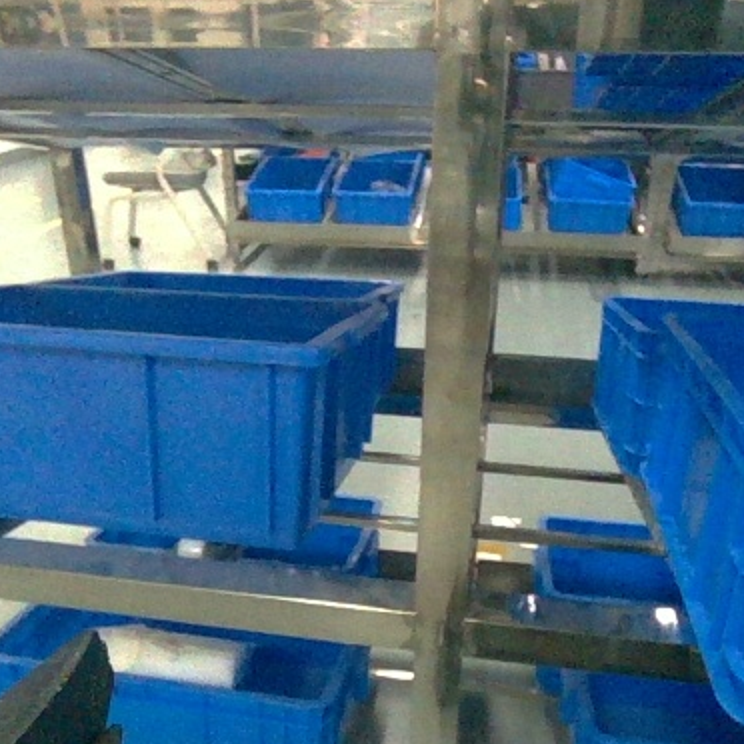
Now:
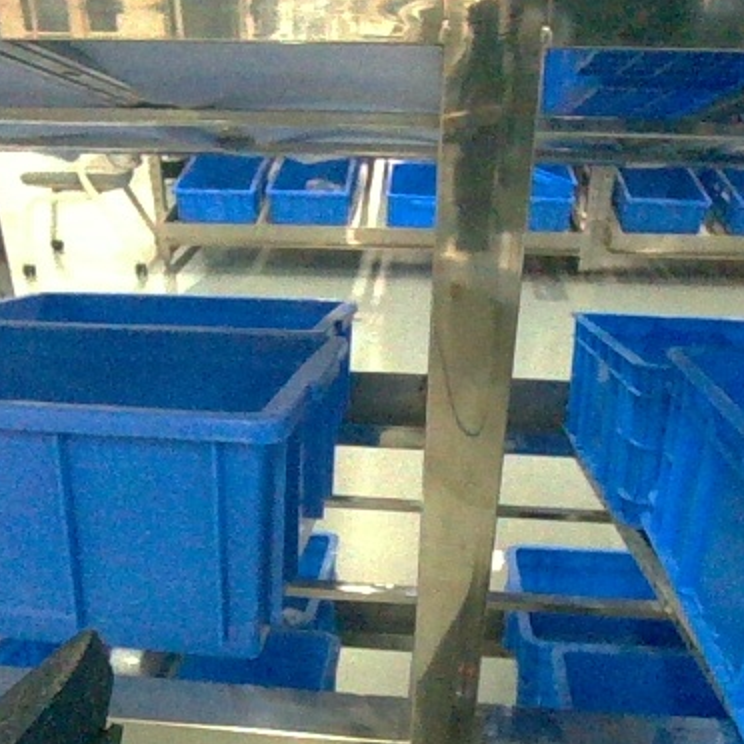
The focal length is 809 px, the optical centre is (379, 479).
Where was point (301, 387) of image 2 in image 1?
[342, 330]
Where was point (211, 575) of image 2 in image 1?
[261, 476]
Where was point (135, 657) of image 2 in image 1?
[198, 546]
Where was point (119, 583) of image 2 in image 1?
[188, 481]
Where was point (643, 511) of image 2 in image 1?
[642, 460]
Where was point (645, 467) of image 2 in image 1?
[645, 423]
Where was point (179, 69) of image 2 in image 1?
[249, 68]
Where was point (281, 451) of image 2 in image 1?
[320, 375]
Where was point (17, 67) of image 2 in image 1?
[127, 67]
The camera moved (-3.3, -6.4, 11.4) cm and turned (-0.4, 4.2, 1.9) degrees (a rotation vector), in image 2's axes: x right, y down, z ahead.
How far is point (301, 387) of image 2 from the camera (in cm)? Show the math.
In image 1: (342, 330)
Lens distortion: small
Without the rotation = (342, 330) rotated by (0.4, -4.2, -1.9) degrees = (277, 326)
Shift in y = 326 - 387 = -61 px
Pixels from centre = 326 - 479 = -153 px
Depth = (focal length × move down - pixels from centre × move ahead) / shift = (809 × (-6.4) - (-153) × 11.4) / (-61) = (-5177.6 - (-1744.2)) / (-61) = -3433.4 / (-61) = 56.3 cm
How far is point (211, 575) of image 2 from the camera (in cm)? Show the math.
In image 1: (261, 476)
Lens distortion: small
Without the rotation = (261, 476) rotated by (0.4, -4.2, -1.9) degrees = (200, 475)
Shift in y = 475 - 575 = -100 px
Pixels from centre = 475 - 479 = -4 px
Depth = (focal length × move down - pixels from centre × move ahead) / shift = (809 × (-6.4) - (-4) × 11.4) / (-100) = (-5177.6 - (-45.6)) / (-100) = -5132 / (-100) = 51.3 cm
